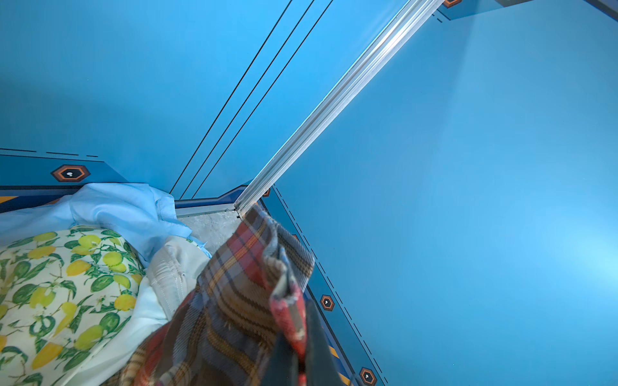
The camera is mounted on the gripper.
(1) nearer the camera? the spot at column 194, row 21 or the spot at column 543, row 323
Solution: The spot at column 194, row 21 is nearer.
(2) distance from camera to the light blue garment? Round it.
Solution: Maybe 15 in.
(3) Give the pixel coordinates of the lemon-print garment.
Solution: column 67, row 284
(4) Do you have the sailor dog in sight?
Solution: Nope.
